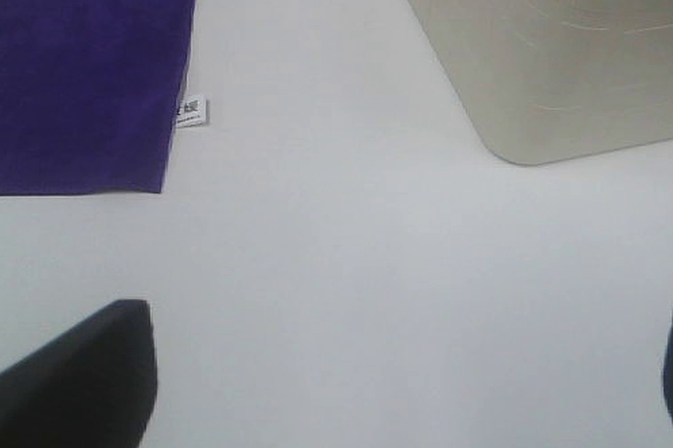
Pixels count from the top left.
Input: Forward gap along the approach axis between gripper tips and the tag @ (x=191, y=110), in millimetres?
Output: 343 millimetres
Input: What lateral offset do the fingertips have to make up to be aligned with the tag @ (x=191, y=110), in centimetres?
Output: 13.8 centimetres to the left
